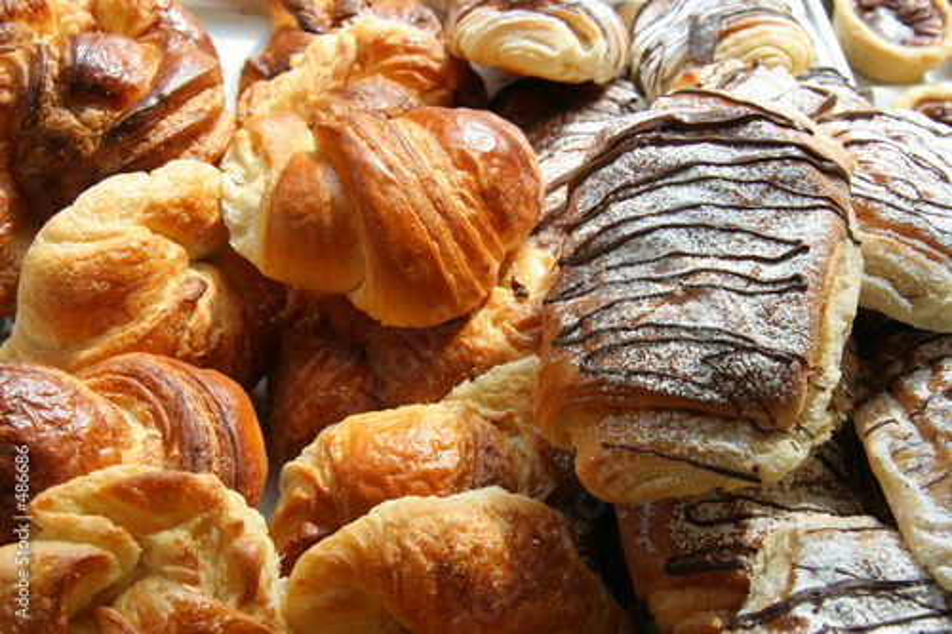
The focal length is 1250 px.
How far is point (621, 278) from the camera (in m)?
0.346
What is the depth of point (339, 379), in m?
0.411
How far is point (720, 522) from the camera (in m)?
0.347
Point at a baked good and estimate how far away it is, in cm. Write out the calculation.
Position in the image: (701, 299)
Edges: (648, 497), (751, 101)
Size in the image = √((751 − 648)² + (497 − 101)²) = 409 px
Real size ≈ 11.0 cm
Distance = focal length × real size ÷ size in the image = 1250 × 11.0 ÷ 409 = 33.6 cm
